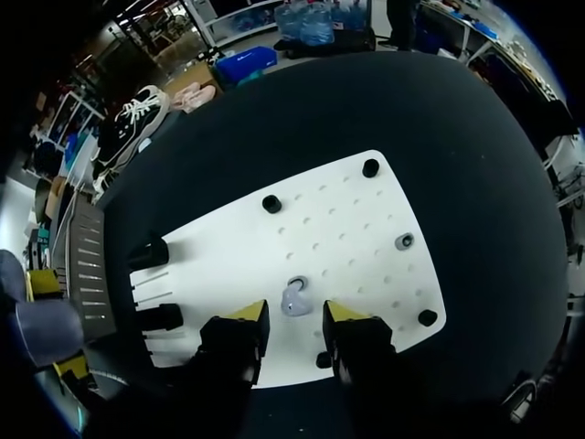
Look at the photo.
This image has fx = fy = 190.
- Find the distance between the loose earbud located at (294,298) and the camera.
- It's roughly 0.102 m from the lens.
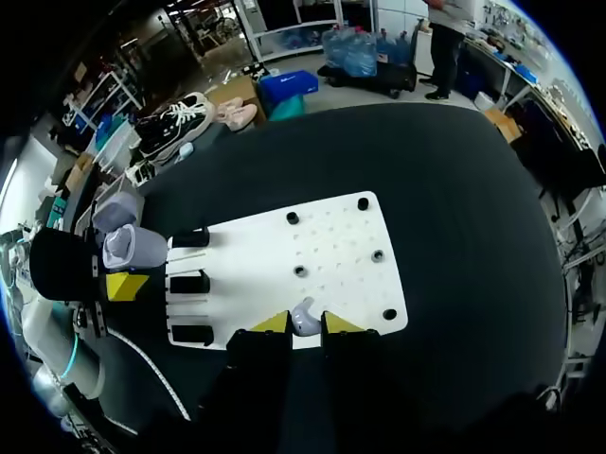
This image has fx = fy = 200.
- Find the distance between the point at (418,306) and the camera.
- It's roughly 0.179 m from the lens.
